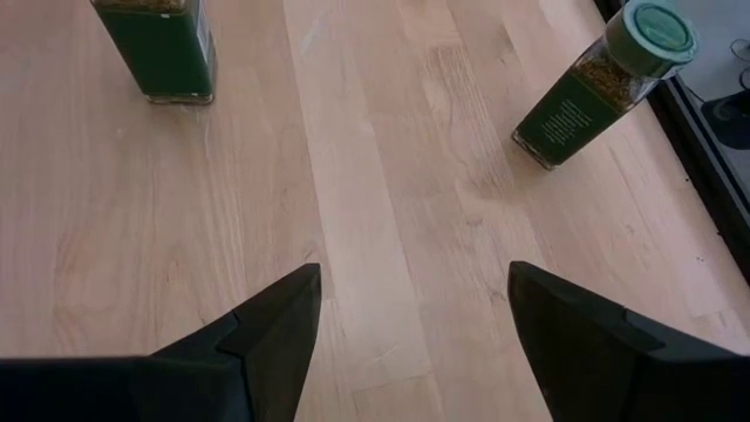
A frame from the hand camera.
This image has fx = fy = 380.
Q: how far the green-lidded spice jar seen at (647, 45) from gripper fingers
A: Something like 7.0in.
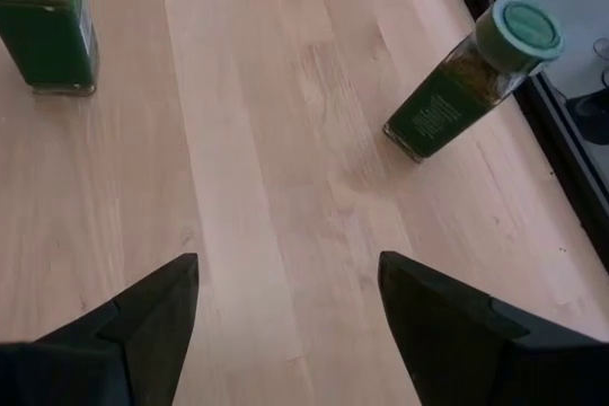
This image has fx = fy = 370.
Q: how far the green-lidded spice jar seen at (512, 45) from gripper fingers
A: Something like 6.9in.
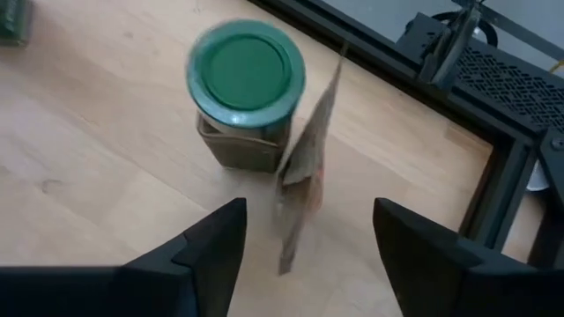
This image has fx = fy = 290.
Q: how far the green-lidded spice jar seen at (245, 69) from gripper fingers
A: Something like 2.3in.
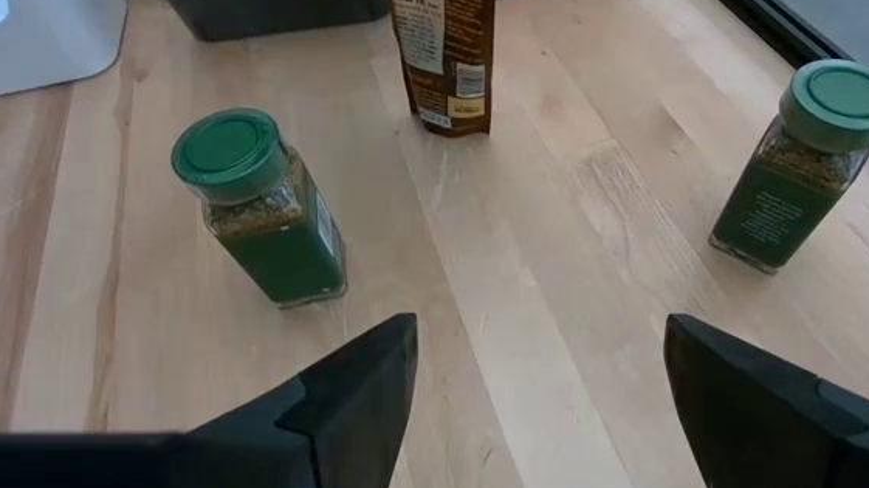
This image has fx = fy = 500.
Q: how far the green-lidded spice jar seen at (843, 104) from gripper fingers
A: Something like 7.1in.
